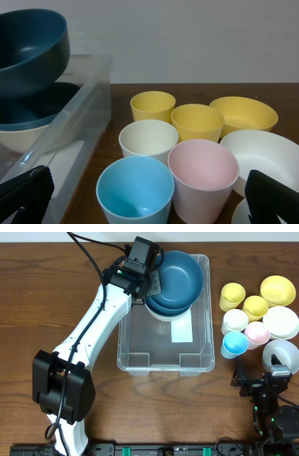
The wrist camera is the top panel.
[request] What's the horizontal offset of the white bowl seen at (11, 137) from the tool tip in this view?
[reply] 20.7 cm left, approximately.
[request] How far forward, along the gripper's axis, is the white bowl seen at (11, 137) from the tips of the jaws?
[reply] Close to 18.8 cm.
